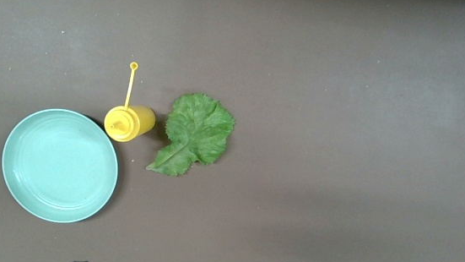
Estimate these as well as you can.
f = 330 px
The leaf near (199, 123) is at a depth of 56 centimeters.
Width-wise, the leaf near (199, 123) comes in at 11 centimeters.
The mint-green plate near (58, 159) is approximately 20 centimeters in width.
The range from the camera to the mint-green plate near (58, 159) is 57 centimeters.
